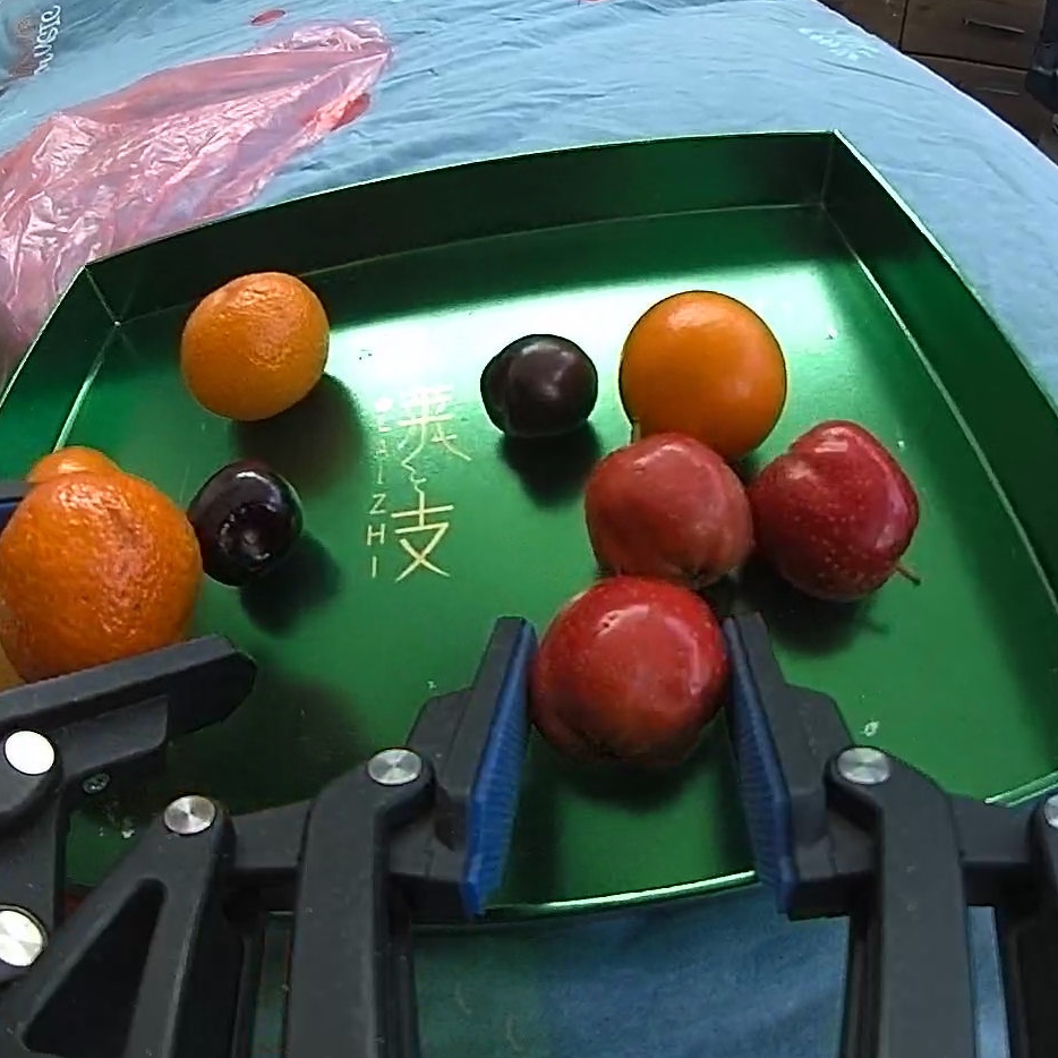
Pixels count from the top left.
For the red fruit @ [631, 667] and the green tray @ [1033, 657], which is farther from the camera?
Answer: The green tray.
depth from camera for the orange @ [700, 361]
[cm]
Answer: 14.5 centimetres.
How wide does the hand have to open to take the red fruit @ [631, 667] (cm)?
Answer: 3.0 centimetres.
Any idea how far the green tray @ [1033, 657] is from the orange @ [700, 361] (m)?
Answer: 0.099 metres.
